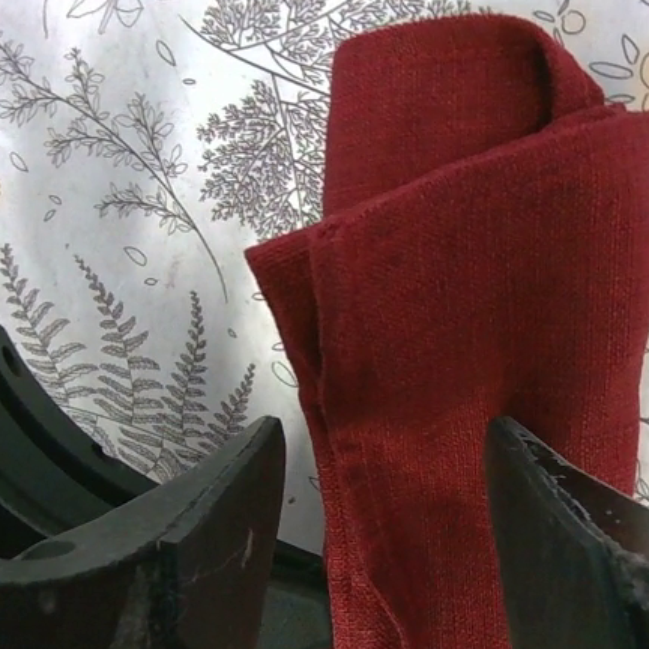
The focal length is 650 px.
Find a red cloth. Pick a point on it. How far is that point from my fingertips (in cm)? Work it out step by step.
Where the fingertips would meet: at (382, 431), depth ≈ 14.9 cm
Red cloth: at (461, 292), depth ≈ 14.6 cm
Forward = object depth - fingertip depth = 14.6 - 14.9 = -0.3 cm
Right of the fingertips ≈ 1.8 cm
Down from the fingertips ≈ -3.2 cm
Distance = √(forward² + right² + down²) = √((-0.3)² + 1.8² + (-3.2)²) = 3.7 cm
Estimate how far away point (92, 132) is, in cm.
19.6
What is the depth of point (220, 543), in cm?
9.6
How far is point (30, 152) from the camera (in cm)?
20.3
